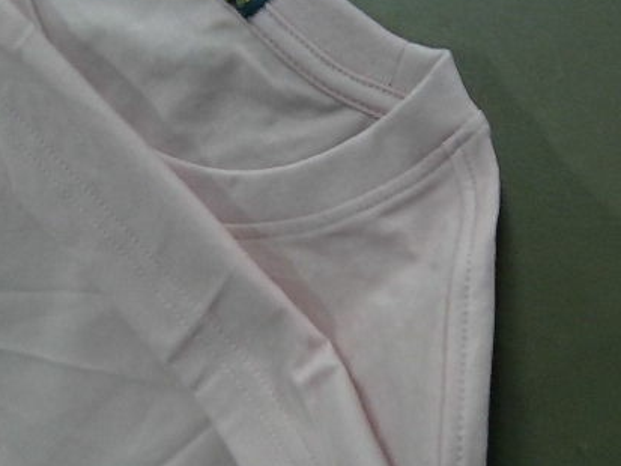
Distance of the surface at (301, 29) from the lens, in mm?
Around 203 millimeters.

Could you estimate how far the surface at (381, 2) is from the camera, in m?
Around 0.197 meters.

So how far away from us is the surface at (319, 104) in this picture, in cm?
Around 20.4 centimeters.

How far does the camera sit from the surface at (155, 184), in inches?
Around 8.5 inches.

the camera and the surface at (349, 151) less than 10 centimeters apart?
Nope.

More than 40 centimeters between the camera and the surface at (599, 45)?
Nope.

